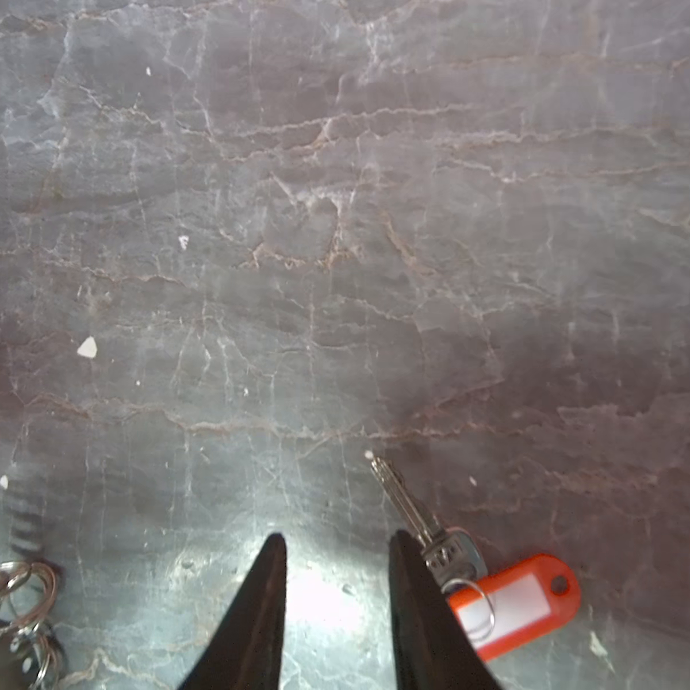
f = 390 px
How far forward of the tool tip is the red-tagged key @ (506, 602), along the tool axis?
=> 0.7 inches
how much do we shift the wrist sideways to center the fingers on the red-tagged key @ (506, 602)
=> 2.4 inches right
